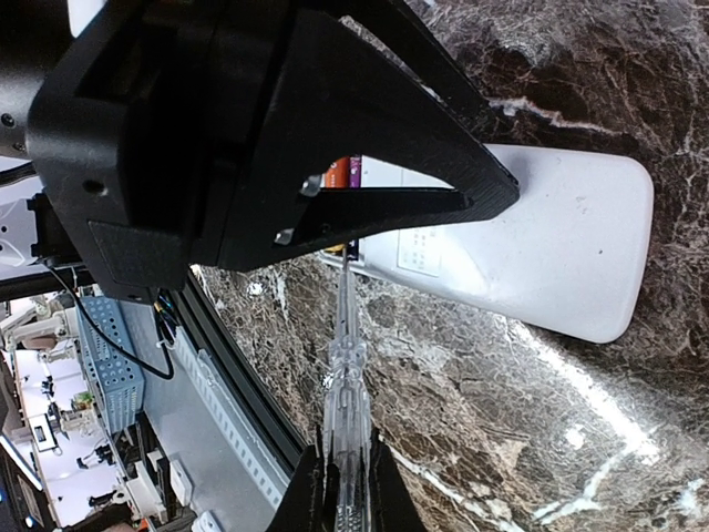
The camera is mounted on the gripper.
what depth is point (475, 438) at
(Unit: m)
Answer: 0.145 m
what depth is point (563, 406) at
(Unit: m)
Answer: 0.115 m
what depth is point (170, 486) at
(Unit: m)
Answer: 0.639 m
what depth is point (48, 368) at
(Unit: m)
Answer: 2.634 m
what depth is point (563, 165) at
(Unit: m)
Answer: 0.090 m
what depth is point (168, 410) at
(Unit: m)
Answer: 0.498 m
